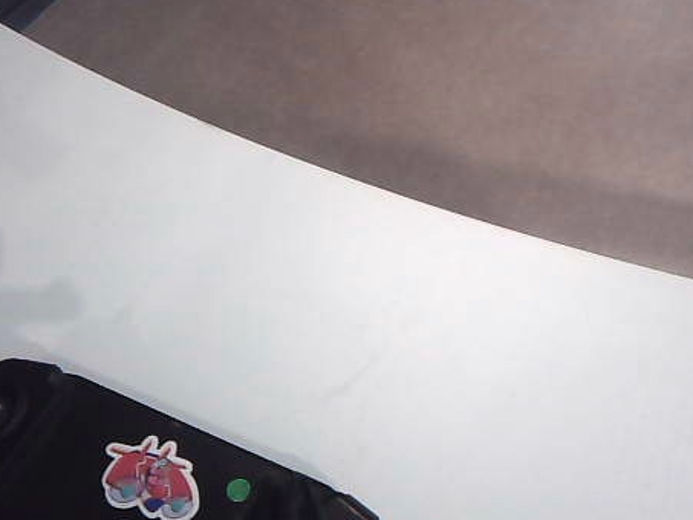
Q: Please tell me the depth of the spot at pixel column 372, row 153 as seen from the camera. Measure in inches. No need to be exact.
A: 56 in.
Q: Find the distance between the spot at pixel column 121, row 31 and the spot at pixel column 653, row 358. Measure in inches. No need to be exact.
A: 63 in.
Q: Between the spot at pixel column 228, row 502 and the spot at pixel column 121, row 31, how much farther out is the latter? Measure in inches. No need to be exact.
A: 53 in.
Q: How far back from the lens is the spot at pixel column 276, row 74? Measure in inches. No need to be exact.
A: 61 in.
